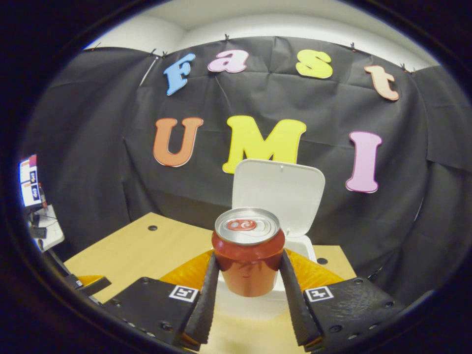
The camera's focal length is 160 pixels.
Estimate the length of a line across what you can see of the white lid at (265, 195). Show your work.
Physical size ≈ 19.7 cm
Opposite edges: (233, 190), (318, 205)
Size in the image = √((318 - 233)² + (205 - 190)²) = 86 px
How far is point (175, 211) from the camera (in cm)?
81.2
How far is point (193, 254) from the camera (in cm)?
57.2
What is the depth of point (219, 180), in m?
0.736
